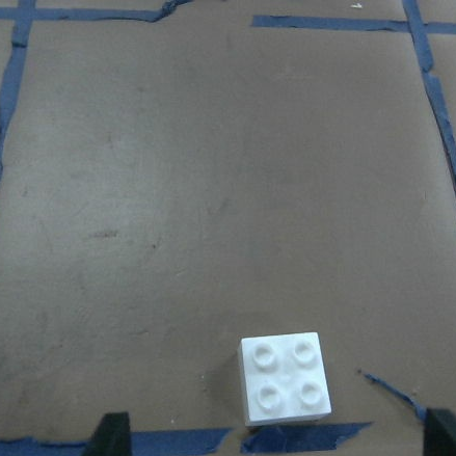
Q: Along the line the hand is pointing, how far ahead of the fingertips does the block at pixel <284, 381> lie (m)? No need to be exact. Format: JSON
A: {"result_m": 0.03}
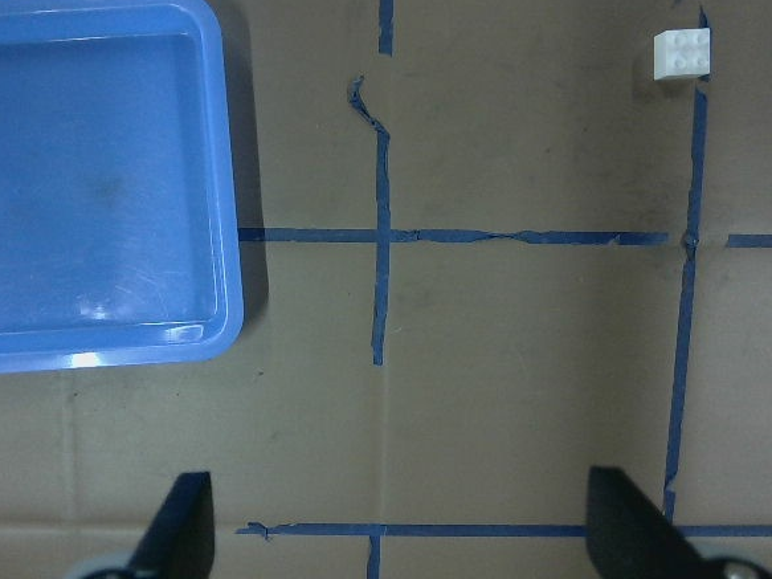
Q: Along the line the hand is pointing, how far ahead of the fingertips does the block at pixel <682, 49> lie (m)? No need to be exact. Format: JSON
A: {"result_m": 0.30}
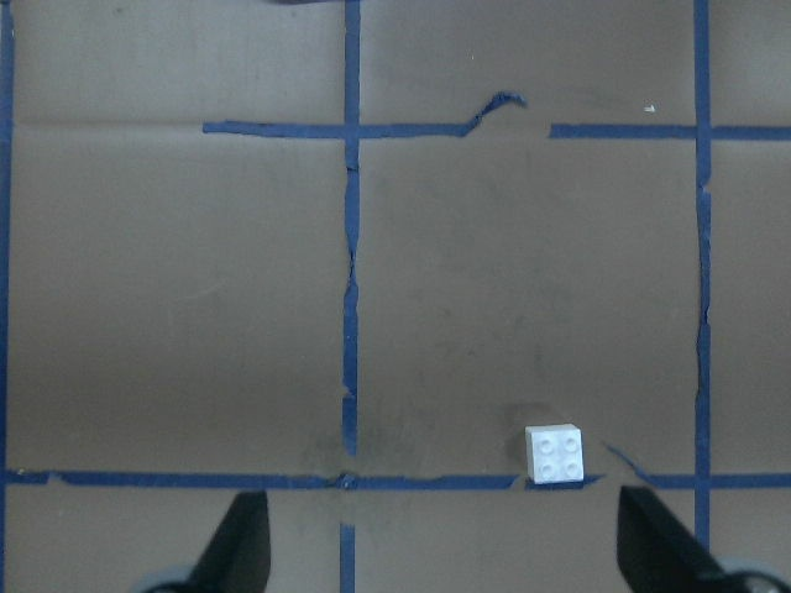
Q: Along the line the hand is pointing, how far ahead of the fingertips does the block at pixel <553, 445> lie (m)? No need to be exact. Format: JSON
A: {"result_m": 0.20}
